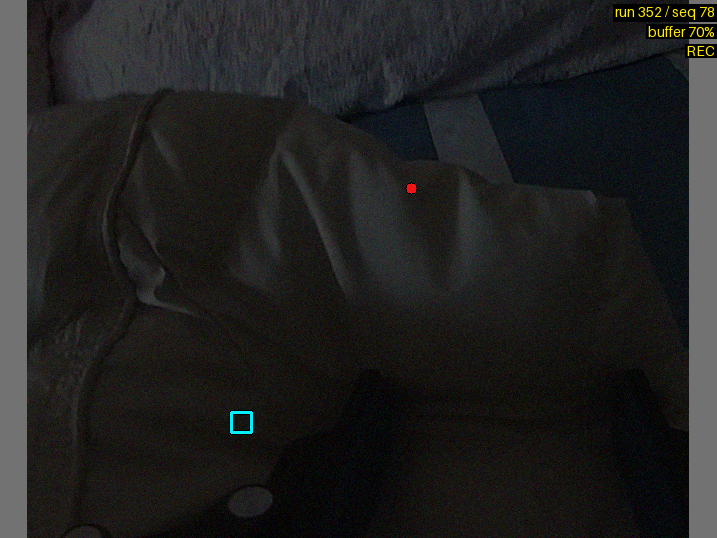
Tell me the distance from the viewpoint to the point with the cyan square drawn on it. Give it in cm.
11.8

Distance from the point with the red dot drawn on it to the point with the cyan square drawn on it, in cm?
6.0

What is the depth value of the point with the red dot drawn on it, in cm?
12.2

